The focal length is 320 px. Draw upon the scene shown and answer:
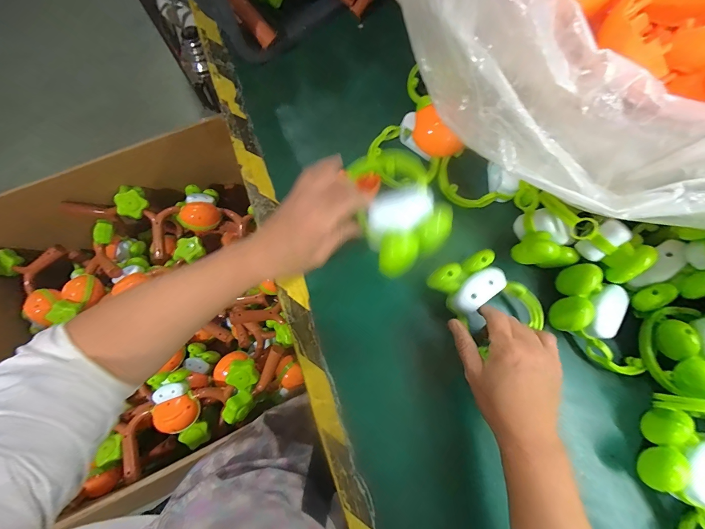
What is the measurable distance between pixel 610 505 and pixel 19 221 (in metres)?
1.241

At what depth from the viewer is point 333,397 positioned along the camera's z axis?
1.258 feet

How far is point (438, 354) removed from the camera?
16.21 inches

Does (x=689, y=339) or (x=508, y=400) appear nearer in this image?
(x=508, y=400)

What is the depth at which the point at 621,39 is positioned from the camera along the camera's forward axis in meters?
0.262

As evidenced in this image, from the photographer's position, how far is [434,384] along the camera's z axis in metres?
0.405

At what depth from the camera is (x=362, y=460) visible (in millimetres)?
395

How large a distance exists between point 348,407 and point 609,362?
313 millimetres

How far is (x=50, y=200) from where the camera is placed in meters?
0.776

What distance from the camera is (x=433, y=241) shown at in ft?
1.050

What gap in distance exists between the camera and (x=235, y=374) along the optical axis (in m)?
0.698

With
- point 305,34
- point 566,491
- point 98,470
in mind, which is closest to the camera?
point 566,491

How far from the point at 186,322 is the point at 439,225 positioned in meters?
0.265

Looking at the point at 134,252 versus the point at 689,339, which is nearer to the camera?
the point at 689,339

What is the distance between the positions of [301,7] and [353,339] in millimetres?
552

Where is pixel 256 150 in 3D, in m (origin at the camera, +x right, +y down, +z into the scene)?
(-0.147, -0.175, 0.489)

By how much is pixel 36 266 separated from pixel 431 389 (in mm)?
984

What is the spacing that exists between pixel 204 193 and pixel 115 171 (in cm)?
21.2

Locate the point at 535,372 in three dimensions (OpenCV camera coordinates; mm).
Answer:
(172, 101, 300)

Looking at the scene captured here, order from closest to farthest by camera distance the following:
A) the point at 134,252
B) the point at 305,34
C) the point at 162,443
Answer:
the point at 305,34, the point at 162,443, the point at 134,252

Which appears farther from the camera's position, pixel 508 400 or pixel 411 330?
pixel 411 330

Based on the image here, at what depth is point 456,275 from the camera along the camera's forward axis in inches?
14.64

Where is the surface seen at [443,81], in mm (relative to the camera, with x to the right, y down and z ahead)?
(83, -168, 293)
